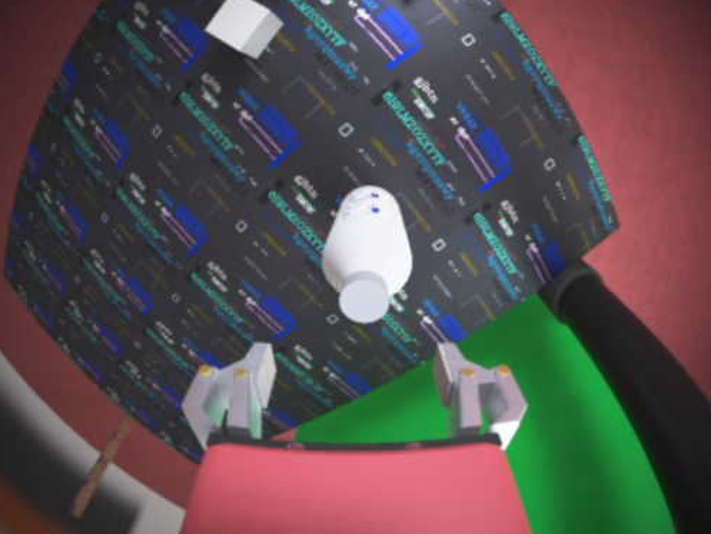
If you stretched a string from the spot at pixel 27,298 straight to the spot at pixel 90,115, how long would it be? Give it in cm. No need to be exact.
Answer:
Approximately 51 cm.
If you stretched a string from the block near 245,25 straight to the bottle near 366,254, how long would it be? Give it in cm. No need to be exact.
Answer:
Approximately 25 cm.
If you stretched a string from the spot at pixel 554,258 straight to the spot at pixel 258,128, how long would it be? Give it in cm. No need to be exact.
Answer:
Approximately 39 cm.
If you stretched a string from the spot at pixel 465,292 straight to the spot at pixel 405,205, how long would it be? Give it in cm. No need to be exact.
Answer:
Approximately 14 cm.
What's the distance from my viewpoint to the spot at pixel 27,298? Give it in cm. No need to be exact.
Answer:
Approximately 47 cm.
